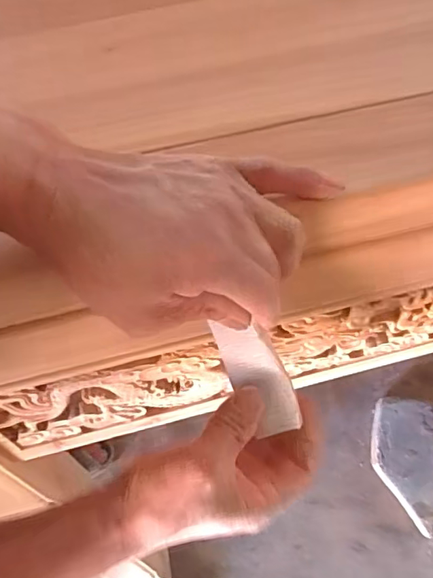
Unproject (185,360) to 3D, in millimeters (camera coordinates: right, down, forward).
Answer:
(-24, 59, 420)

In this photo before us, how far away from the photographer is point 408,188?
302 millimetres

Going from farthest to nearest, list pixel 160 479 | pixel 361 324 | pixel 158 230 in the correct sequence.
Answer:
pixel 361 324 → pixel 160 479 → pixel 158 230

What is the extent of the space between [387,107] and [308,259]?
0.361 ft

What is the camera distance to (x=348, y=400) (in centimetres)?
116.4

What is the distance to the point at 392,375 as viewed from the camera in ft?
3.737

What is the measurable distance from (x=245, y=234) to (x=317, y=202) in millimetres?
64

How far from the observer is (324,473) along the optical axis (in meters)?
1.097

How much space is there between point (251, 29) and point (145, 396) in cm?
30.2

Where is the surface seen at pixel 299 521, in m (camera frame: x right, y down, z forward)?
(0.181, 0.515, 1.068)

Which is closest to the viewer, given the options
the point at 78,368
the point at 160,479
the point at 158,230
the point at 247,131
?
the point at 158,230

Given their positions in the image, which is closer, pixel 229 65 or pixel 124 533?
pixel 124 533

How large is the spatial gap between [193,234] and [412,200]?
0.144 metres

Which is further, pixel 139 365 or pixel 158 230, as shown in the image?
pixel 139 365

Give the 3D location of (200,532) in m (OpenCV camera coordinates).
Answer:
(-0.010, 0.153, 0.310)

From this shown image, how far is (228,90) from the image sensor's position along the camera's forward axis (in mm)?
389

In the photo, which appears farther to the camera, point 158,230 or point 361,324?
point 361,324

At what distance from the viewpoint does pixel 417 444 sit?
103.4 cm

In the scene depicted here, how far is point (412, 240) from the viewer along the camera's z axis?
34.7cm

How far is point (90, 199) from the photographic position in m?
0.258

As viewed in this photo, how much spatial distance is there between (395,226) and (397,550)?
94.0cm

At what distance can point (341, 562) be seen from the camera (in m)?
1.043

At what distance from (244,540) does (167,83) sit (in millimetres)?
947
